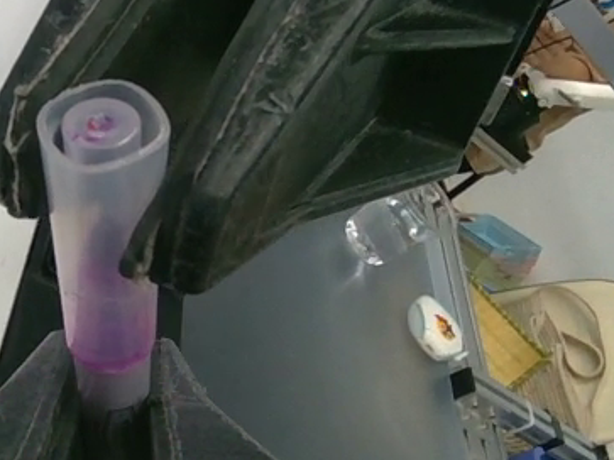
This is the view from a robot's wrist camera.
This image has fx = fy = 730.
What's the camera depth reading for the spot at pixel [366, 430]?
69.9 cm

How far away from the viewer does the spot at pixel [269, 70] sit?
7.5 cm

What's the camera's distance to the spot at pixel [442, 246]?
103.4 cm

Depth to the spot at pixel [591, 26], please.
81.5 cm

Could you figure out which of the spot at pixel [542, 166] and the spot at pixel [61, 168] is farther away?
The spot at pixel [542, 166]

